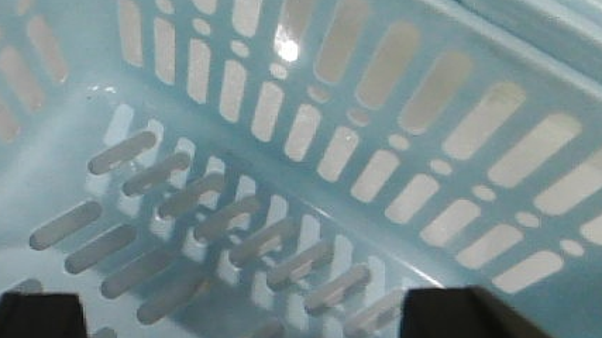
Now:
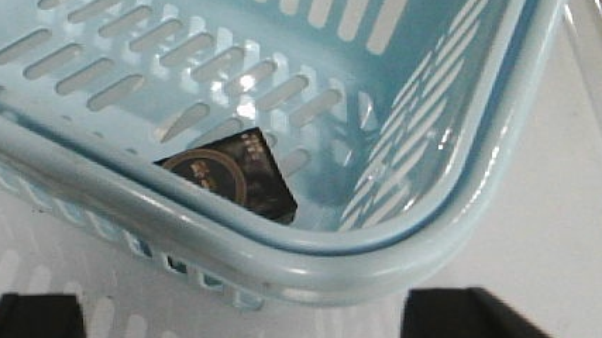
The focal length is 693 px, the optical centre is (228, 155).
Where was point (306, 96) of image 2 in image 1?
hidden
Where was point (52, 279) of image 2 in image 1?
out of view
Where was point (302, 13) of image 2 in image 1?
[414, 227]
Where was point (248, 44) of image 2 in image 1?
[339, 241]
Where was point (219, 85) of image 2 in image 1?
[298, 297]
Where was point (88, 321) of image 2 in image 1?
out of view
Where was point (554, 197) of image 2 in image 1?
out of view
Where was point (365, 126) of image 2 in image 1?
out of view
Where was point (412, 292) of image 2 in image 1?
on the gripper
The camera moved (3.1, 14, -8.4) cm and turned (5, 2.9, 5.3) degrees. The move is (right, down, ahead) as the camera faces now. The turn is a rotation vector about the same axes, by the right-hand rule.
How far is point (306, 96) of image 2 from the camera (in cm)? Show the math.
Same point in image 1: hidden, so can't triangulate
Estimated depth ≈ 42.1 cm
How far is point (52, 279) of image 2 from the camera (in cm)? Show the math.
Same point in image 1: out of view, so can't triangulate
Estimated depth ≈ 37.0 cm
